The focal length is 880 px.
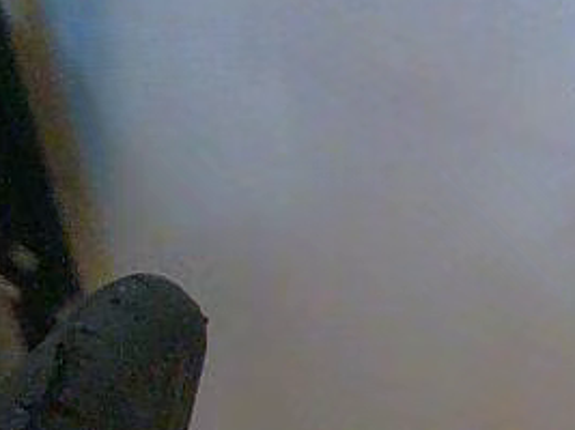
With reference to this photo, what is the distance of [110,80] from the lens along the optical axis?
491 millimetres

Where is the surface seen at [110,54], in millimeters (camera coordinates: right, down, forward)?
(-90, -83, 479)

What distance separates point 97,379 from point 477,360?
374 millimetres

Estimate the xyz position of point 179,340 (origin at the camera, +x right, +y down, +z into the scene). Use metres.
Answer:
(-0.011, 0.013, 0.095)

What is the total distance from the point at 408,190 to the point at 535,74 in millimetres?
95

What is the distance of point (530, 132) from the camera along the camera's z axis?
335 millimetres

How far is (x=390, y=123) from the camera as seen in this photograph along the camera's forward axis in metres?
0.38

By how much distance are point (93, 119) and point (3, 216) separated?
0.253 ft

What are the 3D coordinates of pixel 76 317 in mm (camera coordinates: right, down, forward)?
(-20, 10, 88)

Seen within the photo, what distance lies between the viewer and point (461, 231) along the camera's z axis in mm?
388

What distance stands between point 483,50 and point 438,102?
1.36 inches

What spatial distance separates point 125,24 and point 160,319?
0.38 m

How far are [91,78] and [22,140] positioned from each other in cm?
5.3

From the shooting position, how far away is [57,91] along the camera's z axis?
0.53 m

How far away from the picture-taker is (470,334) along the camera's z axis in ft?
1.39

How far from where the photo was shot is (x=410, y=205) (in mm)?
401

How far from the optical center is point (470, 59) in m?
0.34

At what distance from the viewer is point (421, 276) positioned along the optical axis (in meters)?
0.42
